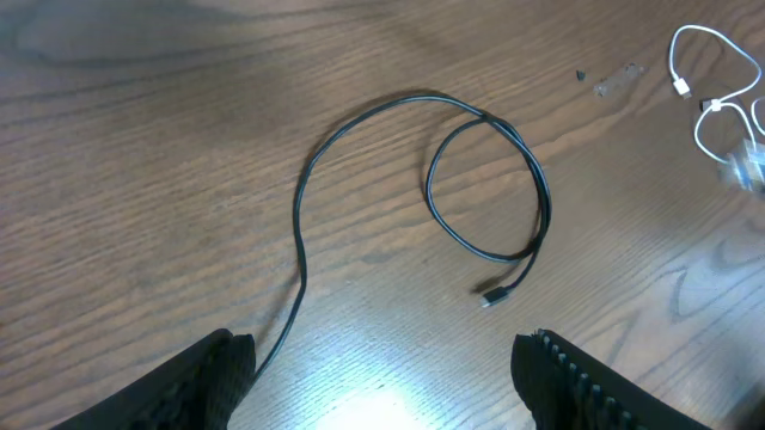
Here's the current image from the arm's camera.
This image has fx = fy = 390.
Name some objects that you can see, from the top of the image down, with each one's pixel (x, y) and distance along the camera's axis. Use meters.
1. clear plastic piece: [631, 72]; 0.433 m
2. white cable: [679, 84]; 0.450 m

